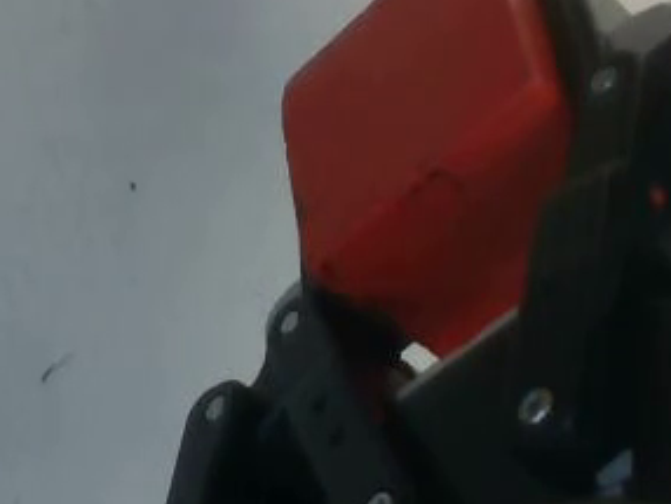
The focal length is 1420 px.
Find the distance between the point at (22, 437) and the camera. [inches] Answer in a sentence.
The range from the camera to the point at (22, 437) is 19.3 inches.
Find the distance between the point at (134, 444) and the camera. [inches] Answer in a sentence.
The range from the camera to the point at (134, 444) is 19.5 inches.
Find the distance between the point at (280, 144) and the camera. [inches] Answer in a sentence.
The range from the camera to the point at (280, 144) is 16.5 inches.
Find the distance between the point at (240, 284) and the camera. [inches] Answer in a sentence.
The range from the camera to the point at (240, 284) is 17.8 inches.
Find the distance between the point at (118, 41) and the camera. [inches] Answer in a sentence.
The range from the camera to the point at (118, 41) is 15.5 inches.
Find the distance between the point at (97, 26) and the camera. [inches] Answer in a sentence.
The range from the camera to the point at (97, 26) is 15.4 inches.
